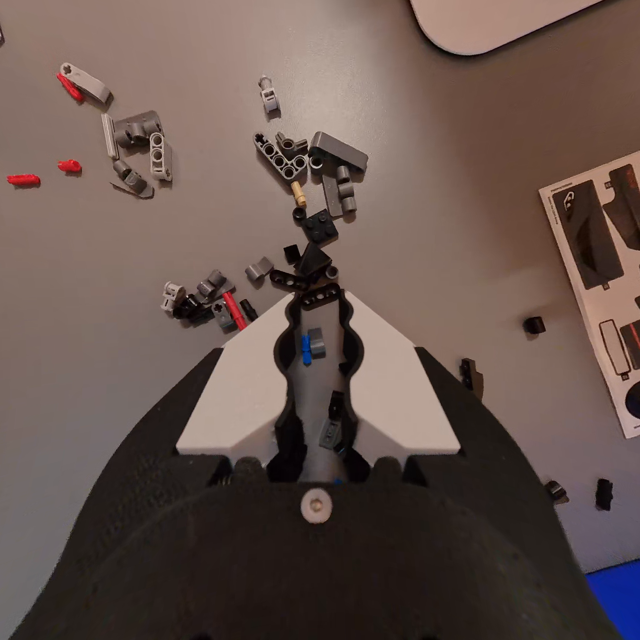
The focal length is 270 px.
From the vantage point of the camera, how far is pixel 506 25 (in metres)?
0.142

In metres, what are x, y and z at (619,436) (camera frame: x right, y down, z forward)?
(0.172, 0.067, 0.154)

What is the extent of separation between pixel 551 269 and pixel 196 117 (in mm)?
219

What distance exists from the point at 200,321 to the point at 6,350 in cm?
11.9

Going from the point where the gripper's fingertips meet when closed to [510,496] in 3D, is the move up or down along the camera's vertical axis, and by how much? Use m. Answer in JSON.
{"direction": "down", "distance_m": 0.051}

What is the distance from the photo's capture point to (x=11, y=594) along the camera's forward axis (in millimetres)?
168

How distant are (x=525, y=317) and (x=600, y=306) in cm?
4.1

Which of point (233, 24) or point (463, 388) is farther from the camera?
point (233, 24)

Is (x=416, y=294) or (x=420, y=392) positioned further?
(x=416, y=294)

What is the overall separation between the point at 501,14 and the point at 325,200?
0.133 metres

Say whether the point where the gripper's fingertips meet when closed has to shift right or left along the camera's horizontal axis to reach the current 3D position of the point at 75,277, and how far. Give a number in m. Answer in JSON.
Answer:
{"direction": "left", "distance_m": 0.144}

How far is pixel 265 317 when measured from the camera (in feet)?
0.361

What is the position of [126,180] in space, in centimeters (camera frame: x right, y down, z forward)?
(-10.7, -7.7, 14.8)

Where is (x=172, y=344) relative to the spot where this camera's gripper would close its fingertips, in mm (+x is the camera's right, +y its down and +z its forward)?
(-88, 30, 7)

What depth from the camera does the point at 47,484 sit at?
16.4 cm

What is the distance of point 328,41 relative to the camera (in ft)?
0.487

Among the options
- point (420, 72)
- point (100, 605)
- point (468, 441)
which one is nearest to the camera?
point (100, 605)

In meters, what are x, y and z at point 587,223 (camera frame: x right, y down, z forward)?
(0.149, -0.054, 0.149)

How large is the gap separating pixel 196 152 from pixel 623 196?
9.44 inches

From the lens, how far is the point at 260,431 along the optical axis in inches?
2.61

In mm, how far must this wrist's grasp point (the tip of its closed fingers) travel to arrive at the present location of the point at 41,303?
166

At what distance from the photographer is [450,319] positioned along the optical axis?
0.507 feet

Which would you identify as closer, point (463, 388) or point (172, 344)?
point (463, 388)

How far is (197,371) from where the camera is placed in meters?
0.083

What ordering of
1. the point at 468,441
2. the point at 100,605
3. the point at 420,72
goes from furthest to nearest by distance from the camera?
the point at 420,72, the point at 468,441, the point at 100,605

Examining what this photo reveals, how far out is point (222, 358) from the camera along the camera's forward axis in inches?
3.48

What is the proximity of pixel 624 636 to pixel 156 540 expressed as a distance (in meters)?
0.221
